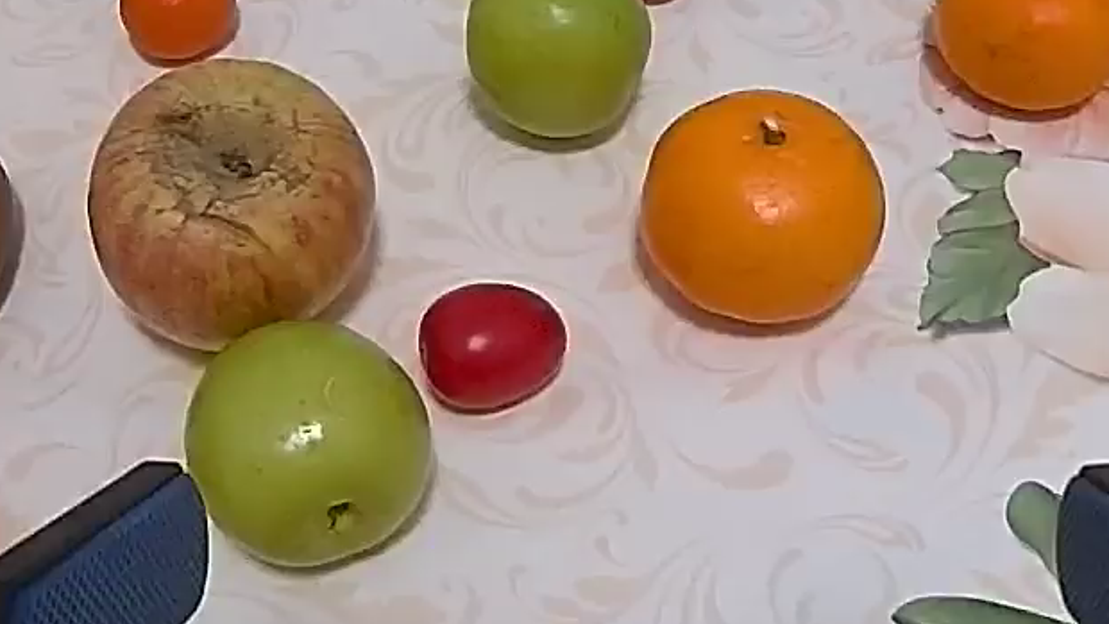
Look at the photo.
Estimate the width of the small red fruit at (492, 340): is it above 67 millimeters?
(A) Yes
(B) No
B
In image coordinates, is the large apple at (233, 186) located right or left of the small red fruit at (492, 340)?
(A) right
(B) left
B
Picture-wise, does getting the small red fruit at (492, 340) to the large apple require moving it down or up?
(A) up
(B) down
A
